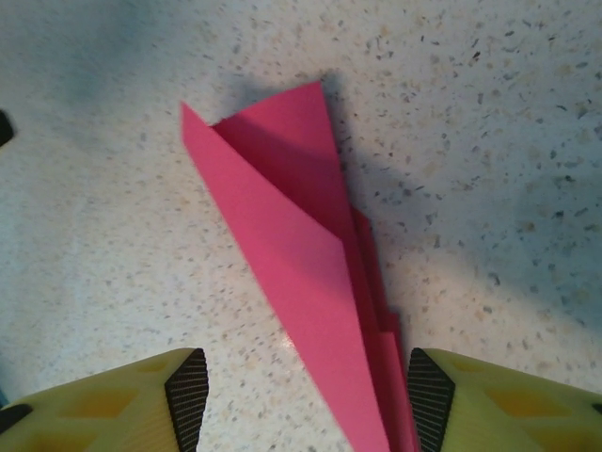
What vertical offset, in the gripper frame, lies between the paper located at x=266, y=162 and the gripper's approach axis?
A) up 2.7 centimeters
B) down 2.7 centimeters
A
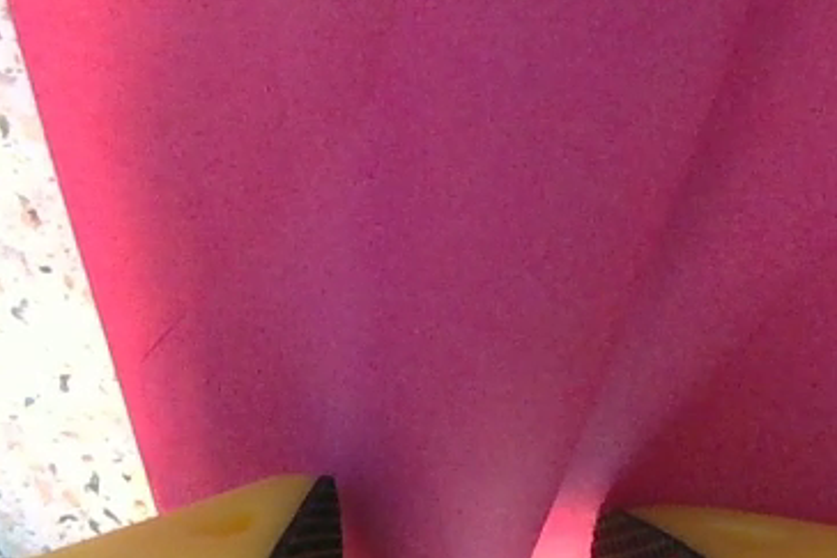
What vertical offset, in the gripper frame, lies between the paper located at x=626, y=95 and the gripper's approach axis?
A) down 4.6 centimeters
B) up 4.6 centimeters
B
